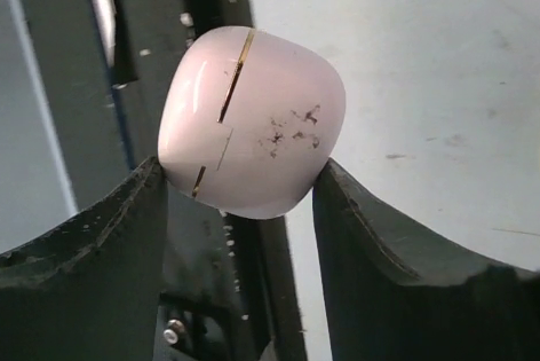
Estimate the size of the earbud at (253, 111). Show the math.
Real span ~ 4.9 cm
Opposite edges: (218, 207), (281, 39)
Span in the image = sqrt((281 - 218)**2 + (207 - 39)**2) = 179 px
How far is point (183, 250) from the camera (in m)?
0.284
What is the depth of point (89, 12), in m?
0.262
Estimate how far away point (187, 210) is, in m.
0.273
